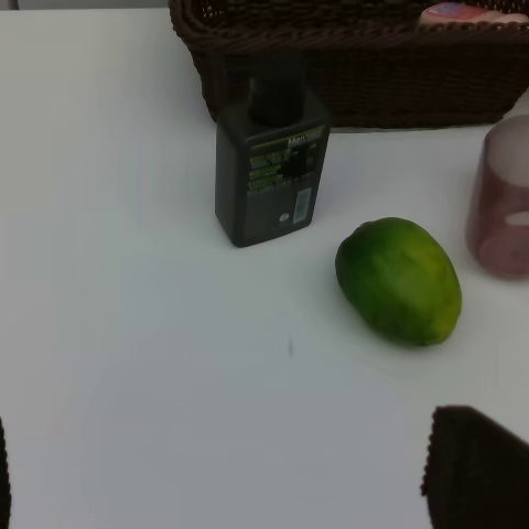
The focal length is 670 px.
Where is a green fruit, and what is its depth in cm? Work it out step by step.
Pixel: (399, 281)
Endpoints: (357, 227), (447, 339)
Apparent size = sqrt((447 - 357)^2 + (339 - 227)^2) = 144 px
Physical size: about 7.2 cm
Distance = focal length * physical size / apparent size = 670 * 7.2 / 144 = 33.5 cm
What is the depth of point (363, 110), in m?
0.45
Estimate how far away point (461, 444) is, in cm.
9.5
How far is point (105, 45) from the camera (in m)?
0.55
